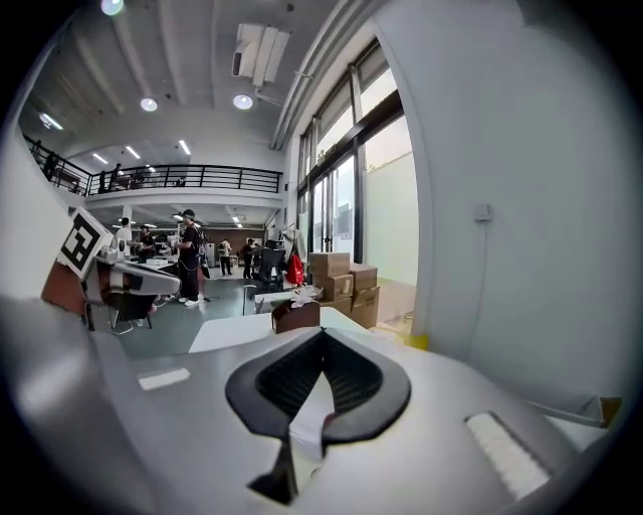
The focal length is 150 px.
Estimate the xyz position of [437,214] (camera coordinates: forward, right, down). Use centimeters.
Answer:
(73.6, 65.7, -21.6)

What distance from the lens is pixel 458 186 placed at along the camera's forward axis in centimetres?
61.0

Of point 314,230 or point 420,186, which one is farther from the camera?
point 314,230

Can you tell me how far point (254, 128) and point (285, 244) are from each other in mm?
4453

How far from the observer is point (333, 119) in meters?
2.485

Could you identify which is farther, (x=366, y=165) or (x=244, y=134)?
(x=244, y=134)

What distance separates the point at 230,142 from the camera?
378.1 centimetres

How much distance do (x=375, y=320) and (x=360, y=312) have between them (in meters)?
0.235

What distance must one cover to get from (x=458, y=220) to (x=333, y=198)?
1994 millimetres

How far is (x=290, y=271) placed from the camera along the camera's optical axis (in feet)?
9.634

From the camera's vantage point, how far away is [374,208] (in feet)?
5.269

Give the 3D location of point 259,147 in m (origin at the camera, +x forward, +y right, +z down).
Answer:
(4.232, -2.118, -3.500)

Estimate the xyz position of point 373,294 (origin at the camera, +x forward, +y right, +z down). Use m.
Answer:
(1.259, 0.436, 0.365)

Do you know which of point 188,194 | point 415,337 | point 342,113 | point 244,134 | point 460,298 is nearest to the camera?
point 460,298

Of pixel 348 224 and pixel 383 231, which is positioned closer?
pixel 383 231

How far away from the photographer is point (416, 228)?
113.9 centimetres

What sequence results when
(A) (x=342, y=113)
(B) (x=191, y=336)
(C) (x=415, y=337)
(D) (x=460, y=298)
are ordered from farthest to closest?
(A) (x=342, y=113), (B) (x=191, y=336), (C) (x=415, y=337), (D) (x=460, y=298)

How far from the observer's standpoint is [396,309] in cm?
132.7

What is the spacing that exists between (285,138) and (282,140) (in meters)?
0.139

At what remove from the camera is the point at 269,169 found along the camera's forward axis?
446.9 centimetres

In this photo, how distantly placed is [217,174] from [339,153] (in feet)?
13.206

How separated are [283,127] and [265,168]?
4.647ft

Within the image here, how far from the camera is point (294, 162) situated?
386.8 cm
